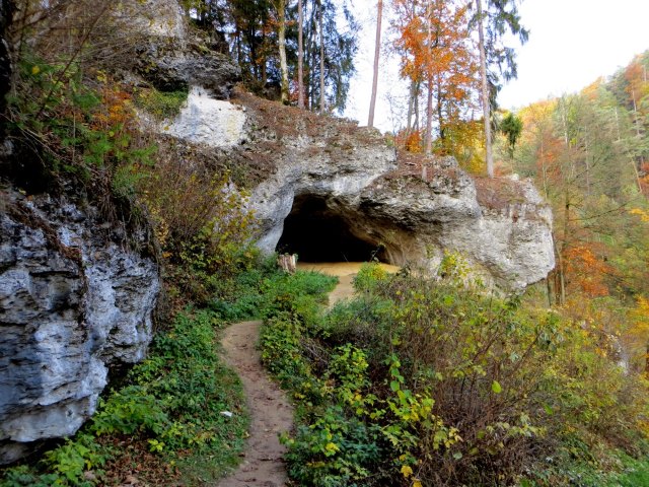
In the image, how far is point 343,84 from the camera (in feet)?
75.4

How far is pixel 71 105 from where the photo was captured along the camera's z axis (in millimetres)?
4480

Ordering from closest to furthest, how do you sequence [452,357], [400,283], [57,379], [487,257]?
1. [57,379]
2. [452,357]
3. [400,283]
4. [487,257]

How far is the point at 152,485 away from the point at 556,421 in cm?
576

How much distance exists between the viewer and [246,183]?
12094 mm

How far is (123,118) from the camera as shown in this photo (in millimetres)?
6777

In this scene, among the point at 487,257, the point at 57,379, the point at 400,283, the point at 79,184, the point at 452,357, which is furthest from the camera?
the point at 487,257

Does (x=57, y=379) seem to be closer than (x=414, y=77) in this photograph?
Yes

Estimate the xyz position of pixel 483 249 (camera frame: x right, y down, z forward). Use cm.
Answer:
(614, 22, 1552)

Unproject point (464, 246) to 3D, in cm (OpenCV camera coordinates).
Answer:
(541, 10, 1545)

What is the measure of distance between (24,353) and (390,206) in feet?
41.2

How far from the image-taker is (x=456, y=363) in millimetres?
5234

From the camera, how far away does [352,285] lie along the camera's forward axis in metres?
12.3

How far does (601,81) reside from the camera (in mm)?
48375

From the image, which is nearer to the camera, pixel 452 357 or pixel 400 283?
pixel 452 357

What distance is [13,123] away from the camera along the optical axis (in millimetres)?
3709

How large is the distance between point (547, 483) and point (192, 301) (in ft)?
21.5

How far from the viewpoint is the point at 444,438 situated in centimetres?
429

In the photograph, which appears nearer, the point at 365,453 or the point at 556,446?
the point at 365,453

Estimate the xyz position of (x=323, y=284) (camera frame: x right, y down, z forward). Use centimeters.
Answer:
(-2, 122, 1186)

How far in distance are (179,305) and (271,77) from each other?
1761cm

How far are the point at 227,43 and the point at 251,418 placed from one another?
1981 centimetres

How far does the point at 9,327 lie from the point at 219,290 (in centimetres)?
550
